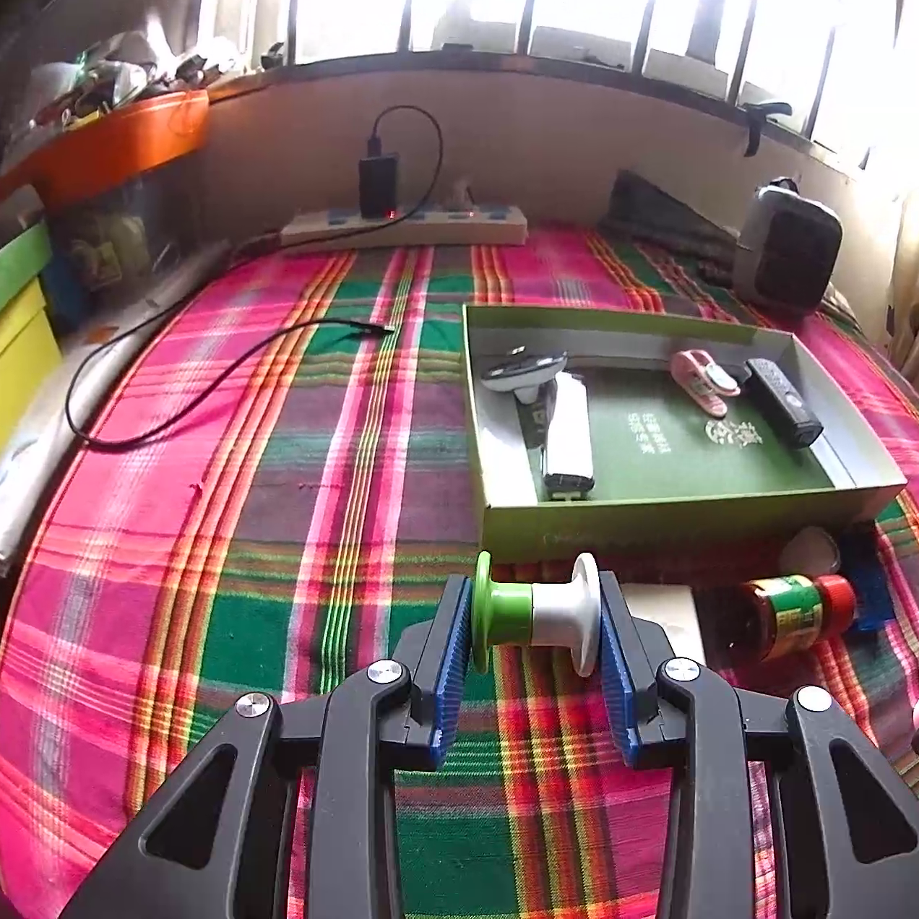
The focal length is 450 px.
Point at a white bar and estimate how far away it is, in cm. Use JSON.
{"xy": [568, 436], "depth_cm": 20.8}
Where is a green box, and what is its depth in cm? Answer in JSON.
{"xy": [673, 519], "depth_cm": 16.2}
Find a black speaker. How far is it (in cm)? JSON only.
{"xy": [788, 251], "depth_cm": 35.2}
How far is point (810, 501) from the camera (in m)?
0.174
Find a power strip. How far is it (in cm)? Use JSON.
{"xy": [406, 230], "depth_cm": 38.5}
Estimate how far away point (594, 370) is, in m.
0.264
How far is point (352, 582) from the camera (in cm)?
15.8
